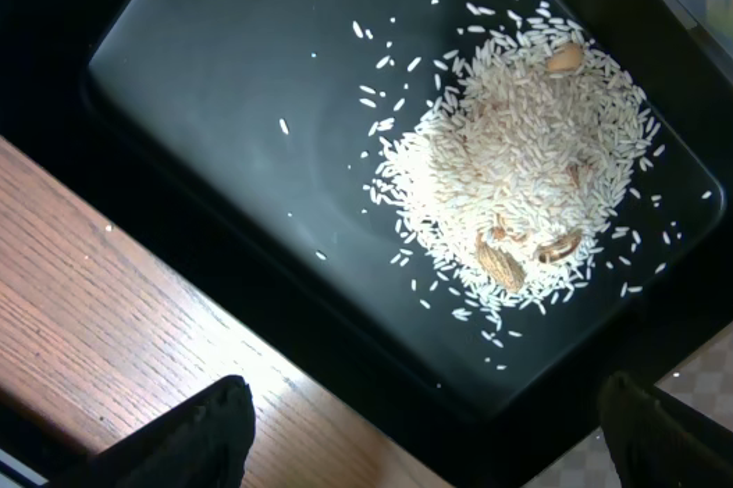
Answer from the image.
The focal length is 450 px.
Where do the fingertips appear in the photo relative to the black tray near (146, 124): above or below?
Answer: below
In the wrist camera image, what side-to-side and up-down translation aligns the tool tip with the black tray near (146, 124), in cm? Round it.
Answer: left 12 and up 3
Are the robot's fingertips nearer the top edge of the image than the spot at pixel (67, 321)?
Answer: no
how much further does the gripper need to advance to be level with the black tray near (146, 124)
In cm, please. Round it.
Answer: 12
